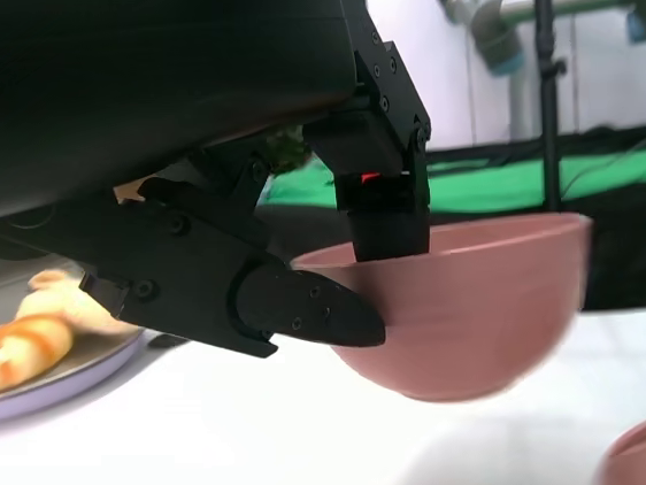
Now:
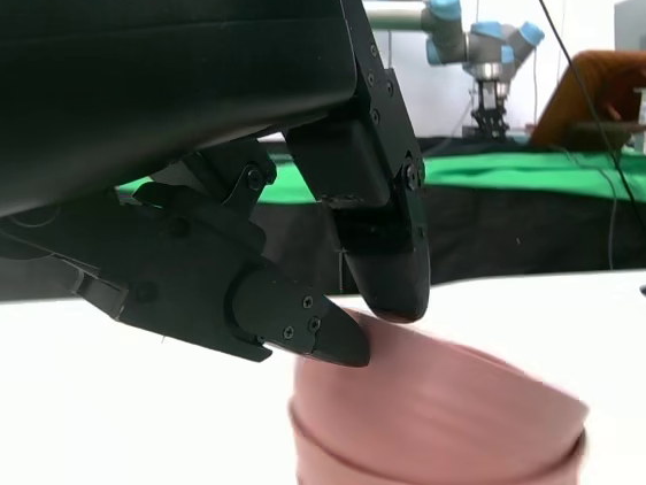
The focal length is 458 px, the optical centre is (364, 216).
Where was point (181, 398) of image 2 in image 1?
[406, 417]
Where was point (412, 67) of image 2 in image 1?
[603, 50]
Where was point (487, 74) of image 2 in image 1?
out of view
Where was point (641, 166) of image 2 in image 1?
out of view
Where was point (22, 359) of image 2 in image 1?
[264, 364]
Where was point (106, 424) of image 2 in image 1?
[341, 437]
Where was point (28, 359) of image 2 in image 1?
[268, 364]
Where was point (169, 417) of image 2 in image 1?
[398, 437]
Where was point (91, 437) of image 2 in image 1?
[330, 448]
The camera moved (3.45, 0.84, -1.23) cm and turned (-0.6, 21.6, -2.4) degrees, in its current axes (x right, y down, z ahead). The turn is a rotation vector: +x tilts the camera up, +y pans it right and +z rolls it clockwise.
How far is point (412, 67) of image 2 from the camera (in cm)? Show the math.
Match in image 1: (603, 50)
Lens distortion: small
With the camera's turn undone = (603, 50) rotated by (0.6, -21.6, 2.4) degrees = (418, 69)
Parallax in x = 418 - 412 = 6 px, too small to triangulate
Estimated depth ~ 194.6 cm
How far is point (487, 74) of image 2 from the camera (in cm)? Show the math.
Match in image 1: out of view, so can't triangulate
Estimated depth ~ 116.9 cm
